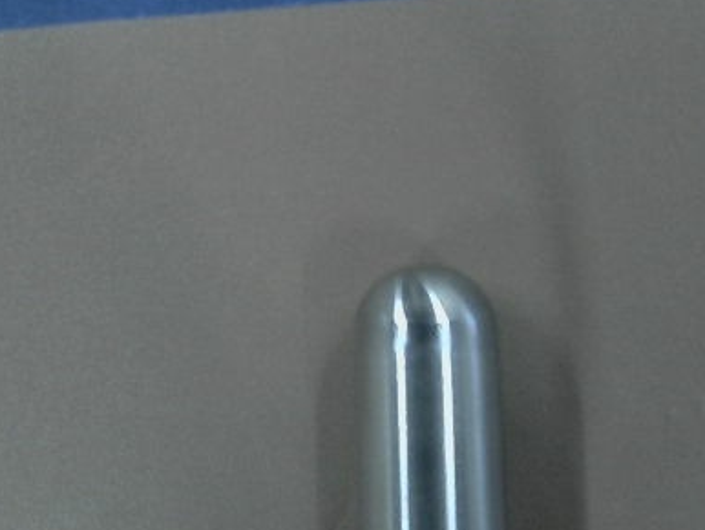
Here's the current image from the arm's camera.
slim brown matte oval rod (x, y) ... no slim brown matte oval rod in view
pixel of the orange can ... no orange can visible
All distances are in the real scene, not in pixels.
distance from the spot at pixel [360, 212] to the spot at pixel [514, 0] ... 1.9 inches
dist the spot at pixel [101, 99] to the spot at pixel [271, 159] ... 1.4 inches
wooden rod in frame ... nope
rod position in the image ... [430, 477]
